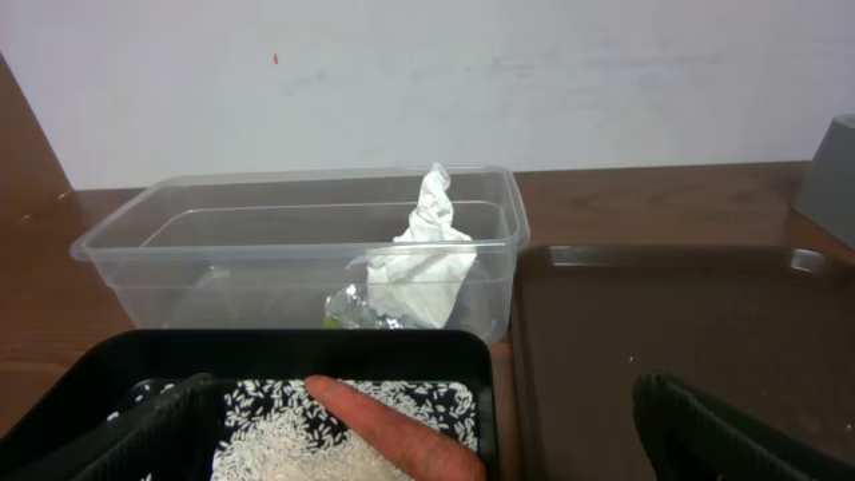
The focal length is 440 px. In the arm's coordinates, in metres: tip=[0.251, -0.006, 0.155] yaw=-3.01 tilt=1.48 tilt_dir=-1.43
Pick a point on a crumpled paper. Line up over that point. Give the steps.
Crumpled paper: at (426, 261)
Spot straight below the gripper: below the image
Error right in the image ≈ -0.006 m
Error up in the image ≈ 0.175 m
Image right, in the arm's axes = (cos(yaw), sin(yaw)) = (cos(-3.01), sin(-3.01)) = (-0.991, -0.131)
Image up, in the arm's axes = (-sin(yaw), cos(yaw)) = (0.131, -0.991)
Move = error right · image right + error up · image up = -0.006 · (-0.991, -0.131) + 0.175 · (0.131, -0.991) = (0.029, -0.173) m
New position = tip + move = (0.251, -0.006) + (0.029, -0.173) = (0.280, -0.179) m
Length of the move = √(0.029² + (-0.173)²) = 0.175 m
Lined up to begin with (within 0.02 m)? 0.175 ≥ 0.02, so no
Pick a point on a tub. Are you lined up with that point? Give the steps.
Tub: at (201, 254)
Spot straight below the gripper: below the image
Error right in the image ≈ -0.154 m
Error up in the image ≈ 0.173 m
Image right, in the arm's axes = (cos(yaw), sin(yaw)) = (cos(-3.01), sin(-3.01)) = (-0.991, -0.131)
Image up, in the arm's axes = (-sin(yaw), cos(yaw)) = (0.131, -0.991)
Move = error right · image right + error up · image up = -0.154 · (-0.991, -0.131) + 0.173 · (0.131, -0.991) = (0.175, -0.151) m
New position = tip + move = (0.251, -0.006) + (0.175, -0.151) = (0.426, -0.157) m
Length of the move = √(0.175² + (-0.151)²) = 0.231 m
Lined up (within 0.02 m)? 0.231 ≥ 0.02, so no
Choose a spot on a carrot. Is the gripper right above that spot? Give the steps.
Carrot: at (400, 430)
Spot straight below the gripper: below the image
Error right in the image ≈ -0.021 m
Error up in the image ≈ 0.091 m
Image right, in the arm's axes = (cos(yaw), sin(yaw)) = (cos(-3.01), sin(-3.01)) = (-0.991, -0.131)
Image up, in the arm's axes = (-sin(yaw), cos(yaw)) = (0.131, -0.991)
Move = error right · image right + error up · image up = -0.021 · (-0.991, -0.131) + 0.091 · (0.131, -0.991) = (0.033, -0.087) m
New position = tip + move = (0.251, -0.006) + (0.033, -0.087) = (0.284, -0.093) m
Length of the move = √(0.033² + (-0.087)²) = 0.093 m
Lined up (within 0.02 m)? 0.093 ≥ 0.02, so no
